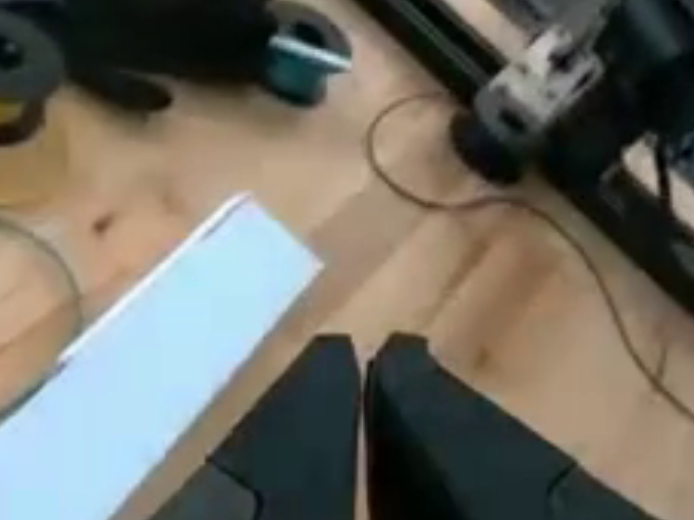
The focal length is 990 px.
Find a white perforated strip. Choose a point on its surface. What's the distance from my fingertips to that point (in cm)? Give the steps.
Where the fingertips would meet: pixel (352, 390), depth ≈ 11.0 cm
White perforated strip: pixel (93, 408), depth ≈ 37.1 cm
Ahead = object depth - fingertip depth = 37.1 - 11.0 = 26.1 cm
Right of the fingertips ≈ -7.3 cm
Down from the fingertips ≈ 5.3 cm
Straight-line distance = √(ahead² + right² + down²) = √(26.1² + (-7.3)² + 5.3²) = 27.6 cm
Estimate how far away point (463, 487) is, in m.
0.07
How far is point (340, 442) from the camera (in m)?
0.08
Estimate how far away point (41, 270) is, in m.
0.47
